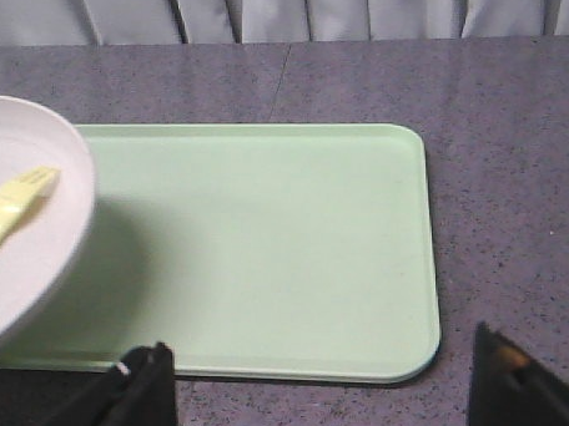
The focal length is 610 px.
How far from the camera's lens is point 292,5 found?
698 mm

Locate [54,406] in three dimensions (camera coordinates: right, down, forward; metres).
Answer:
(-0.130, 0.110, 0.354)

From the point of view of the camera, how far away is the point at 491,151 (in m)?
0.51

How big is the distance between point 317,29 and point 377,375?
0.48m

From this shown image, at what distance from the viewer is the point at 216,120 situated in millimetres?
583

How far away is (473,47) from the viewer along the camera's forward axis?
66.2 cm

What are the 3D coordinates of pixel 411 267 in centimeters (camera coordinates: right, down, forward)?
(8.5, 3.6, 41.0)

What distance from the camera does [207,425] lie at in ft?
1.10

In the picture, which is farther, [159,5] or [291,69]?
[159,5]

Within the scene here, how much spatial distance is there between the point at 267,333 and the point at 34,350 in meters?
0.14

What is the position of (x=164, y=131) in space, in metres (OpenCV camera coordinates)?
(-0.107, -0.073, 0.553)

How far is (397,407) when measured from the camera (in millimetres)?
333

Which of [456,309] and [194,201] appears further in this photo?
[194,201]

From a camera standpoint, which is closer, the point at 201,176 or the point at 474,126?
the point at 201,176

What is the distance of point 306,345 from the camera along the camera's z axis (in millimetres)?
368

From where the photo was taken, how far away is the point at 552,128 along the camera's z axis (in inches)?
20.82

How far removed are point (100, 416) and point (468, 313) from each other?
1.067 feet

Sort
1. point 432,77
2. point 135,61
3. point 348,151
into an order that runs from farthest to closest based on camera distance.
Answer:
1. point 135,61
2. point 432,77
3. point 348,151

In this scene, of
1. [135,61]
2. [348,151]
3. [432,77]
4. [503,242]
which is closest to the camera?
[503,242]

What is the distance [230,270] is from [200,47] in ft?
1.24

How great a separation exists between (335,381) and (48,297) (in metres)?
0.16

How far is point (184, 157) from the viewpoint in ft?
1.72

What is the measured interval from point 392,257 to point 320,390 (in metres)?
0.12
